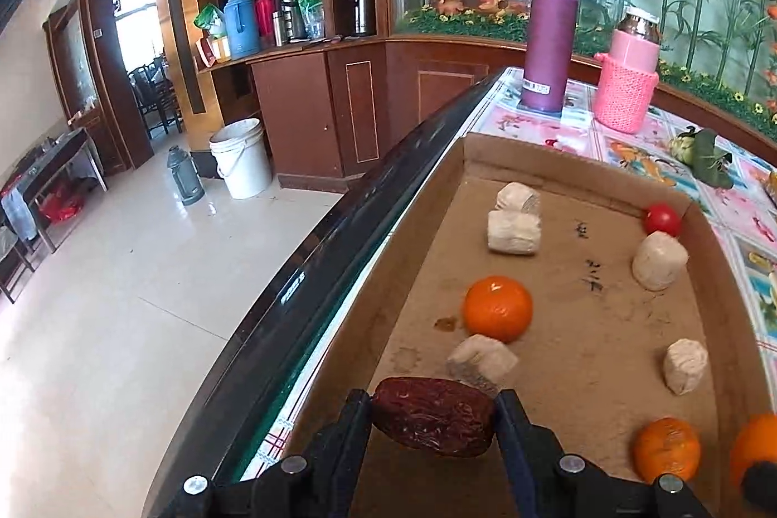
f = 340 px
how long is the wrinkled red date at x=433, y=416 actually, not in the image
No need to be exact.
Roughly 42 mm
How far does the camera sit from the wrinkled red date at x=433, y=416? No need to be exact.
Roughly 105 mm
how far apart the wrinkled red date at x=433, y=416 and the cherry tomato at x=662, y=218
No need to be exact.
Roughly 233 mm
